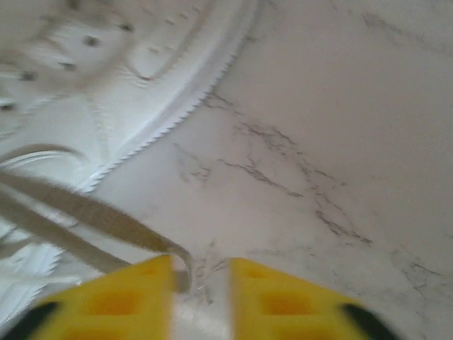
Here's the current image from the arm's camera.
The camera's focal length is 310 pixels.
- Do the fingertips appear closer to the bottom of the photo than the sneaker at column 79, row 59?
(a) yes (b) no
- a
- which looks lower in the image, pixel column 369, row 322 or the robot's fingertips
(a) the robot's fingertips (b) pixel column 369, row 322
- b
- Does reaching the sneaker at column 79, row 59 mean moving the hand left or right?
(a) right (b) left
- b
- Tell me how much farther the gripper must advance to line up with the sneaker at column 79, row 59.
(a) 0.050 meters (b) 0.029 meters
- a
